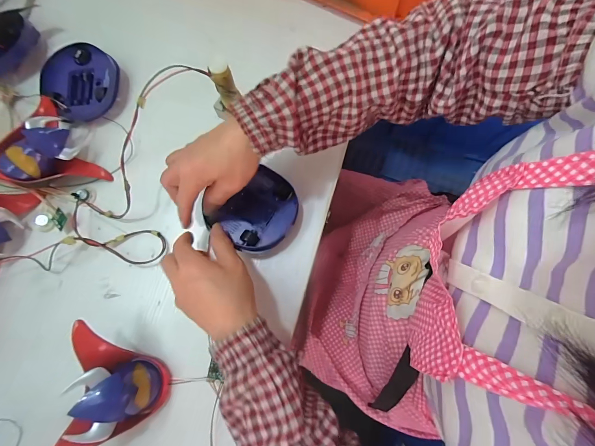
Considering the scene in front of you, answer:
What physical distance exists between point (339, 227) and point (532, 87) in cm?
37.2

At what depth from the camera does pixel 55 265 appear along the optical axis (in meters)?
0.377

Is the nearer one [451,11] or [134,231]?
[451,11]

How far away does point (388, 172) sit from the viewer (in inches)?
31.12

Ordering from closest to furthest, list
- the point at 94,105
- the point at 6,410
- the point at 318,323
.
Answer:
the point at 6,410, the point at 94,105, the point at 318,323

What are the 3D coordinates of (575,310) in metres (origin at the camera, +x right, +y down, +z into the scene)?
(0.154, 0.049, 0.170)

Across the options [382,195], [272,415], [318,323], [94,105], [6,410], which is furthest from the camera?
[382,195]

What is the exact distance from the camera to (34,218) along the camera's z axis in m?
0.384

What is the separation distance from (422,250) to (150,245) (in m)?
0.336

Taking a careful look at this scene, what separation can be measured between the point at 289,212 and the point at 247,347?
167mm

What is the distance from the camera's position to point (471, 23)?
0.836ft

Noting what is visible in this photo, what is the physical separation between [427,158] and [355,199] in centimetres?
31.4

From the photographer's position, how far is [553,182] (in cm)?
20.9

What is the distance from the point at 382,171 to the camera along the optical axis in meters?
0.789

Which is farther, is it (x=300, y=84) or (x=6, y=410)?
(x=6, y=410)

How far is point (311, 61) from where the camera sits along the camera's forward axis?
27.3 cm

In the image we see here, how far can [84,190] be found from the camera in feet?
1.299

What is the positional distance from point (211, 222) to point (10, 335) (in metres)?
0.268

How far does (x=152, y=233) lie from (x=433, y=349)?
33.7 centimetres

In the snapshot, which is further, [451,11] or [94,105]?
[94,105]

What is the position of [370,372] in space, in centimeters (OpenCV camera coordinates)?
(10.4, 21.2, 43.3)

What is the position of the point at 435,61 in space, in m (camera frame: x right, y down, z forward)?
(0.120, -0.140, 0.264)

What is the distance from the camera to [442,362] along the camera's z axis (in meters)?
0.229
